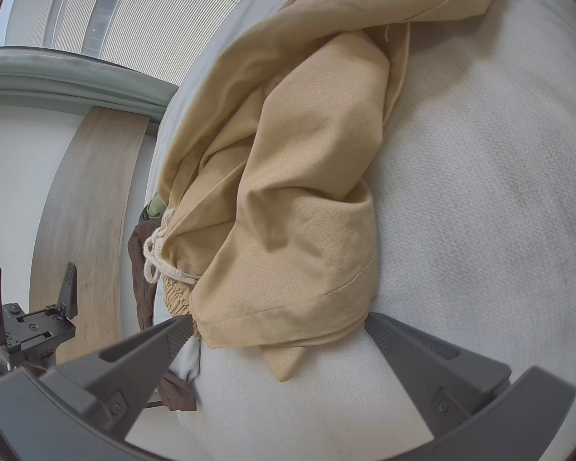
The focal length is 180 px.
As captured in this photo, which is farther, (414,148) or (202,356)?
(202,356)

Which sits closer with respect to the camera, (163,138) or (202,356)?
(202,356)

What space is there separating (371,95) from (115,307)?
0.884 metres

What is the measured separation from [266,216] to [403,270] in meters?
0.076

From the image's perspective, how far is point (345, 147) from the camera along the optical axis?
0.238 feet

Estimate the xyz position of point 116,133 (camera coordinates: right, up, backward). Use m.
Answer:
(-0.933, 0.526, -0.689)

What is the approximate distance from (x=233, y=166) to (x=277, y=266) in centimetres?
7.9

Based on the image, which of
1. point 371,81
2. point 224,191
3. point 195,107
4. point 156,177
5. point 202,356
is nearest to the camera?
point 371,81

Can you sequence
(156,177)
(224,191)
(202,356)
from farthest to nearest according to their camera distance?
(156,177)
(202,356)
(224,191)

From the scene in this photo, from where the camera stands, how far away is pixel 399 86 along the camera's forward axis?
7.2cm

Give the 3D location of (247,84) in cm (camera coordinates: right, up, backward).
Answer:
(-2.3, 8.6, -8.9)

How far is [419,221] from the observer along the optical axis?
3.06 inches

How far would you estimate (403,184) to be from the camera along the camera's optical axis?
0.274 feet

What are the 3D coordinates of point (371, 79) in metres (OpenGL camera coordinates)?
(0.038, 0.066, -0.064)

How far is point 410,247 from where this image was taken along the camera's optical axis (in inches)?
3.14

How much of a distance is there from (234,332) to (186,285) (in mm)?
69

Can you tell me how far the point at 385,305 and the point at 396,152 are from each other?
0.261ft

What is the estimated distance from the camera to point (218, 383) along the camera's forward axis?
183 mm

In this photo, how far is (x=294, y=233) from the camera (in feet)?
0.302

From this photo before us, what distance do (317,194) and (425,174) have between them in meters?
0.056

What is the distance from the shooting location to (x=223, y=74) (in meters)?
0.081

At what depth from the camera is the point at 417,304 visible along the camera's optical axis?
7.4 cm

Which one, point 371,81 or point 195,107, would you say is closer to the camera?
point 371,81
